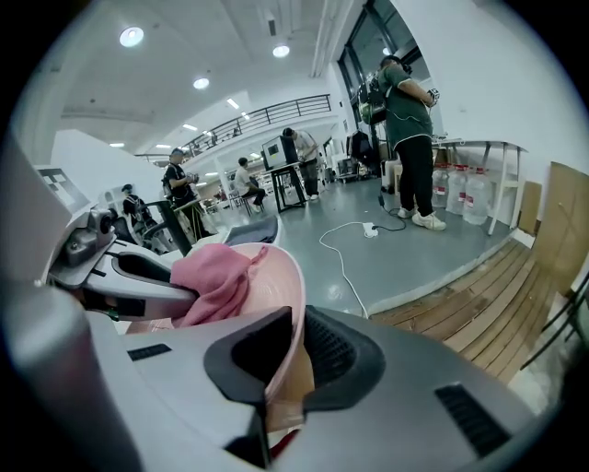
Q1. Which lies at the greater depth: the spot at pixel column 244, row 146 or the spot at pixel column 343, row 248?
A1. the spot at pixel column 244, row 146

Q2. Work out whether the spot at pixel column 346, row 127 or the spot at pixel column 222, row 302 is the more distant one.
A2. the spot at pixel column 346, row 127

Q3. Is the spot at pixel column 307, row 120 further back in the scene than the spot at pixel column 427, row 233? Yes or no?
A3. yes

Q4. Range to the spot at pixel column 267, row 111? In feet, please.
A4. 13.9 ft

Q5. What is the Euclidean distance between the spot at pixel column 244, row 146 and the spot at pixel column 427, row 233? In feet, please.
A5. 19.6 ft

